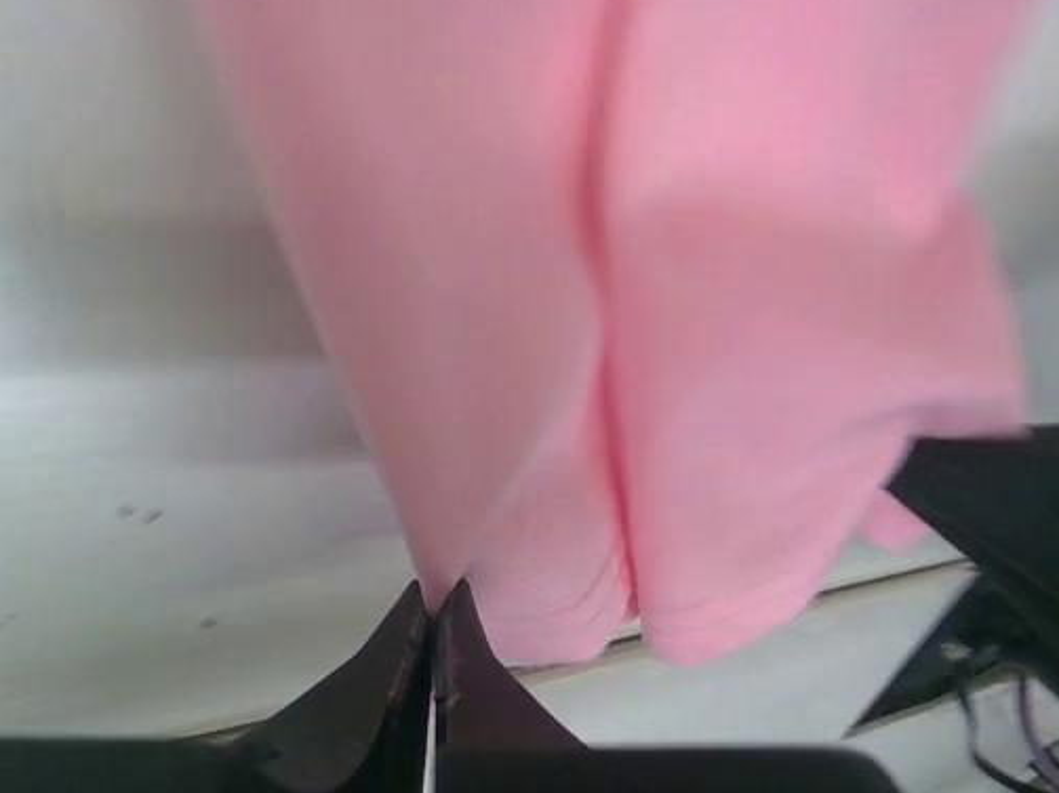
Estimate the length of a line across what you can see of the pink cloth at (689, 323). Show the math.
True span ≈ 15.0 cm
Endpoints: (318, 323), (1009, 323)
Span in pixels = 1009 - 318 = 691 px
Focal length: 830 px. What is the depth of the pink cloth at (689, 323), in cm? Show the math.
Depth = focal length * true span / span in pixels = 830 * 15.0 / 691 = 18.0 cm
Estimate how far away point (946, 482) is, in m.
0.192
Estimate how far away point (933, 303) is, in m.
0.181
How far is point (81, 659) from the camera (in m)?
0.200
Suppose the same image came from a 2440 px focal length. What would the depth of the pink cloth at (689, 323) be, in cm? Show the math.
Depth = focal length * true span / span in pixels = 2440 * 15.0 / 691 = 53.0 cm
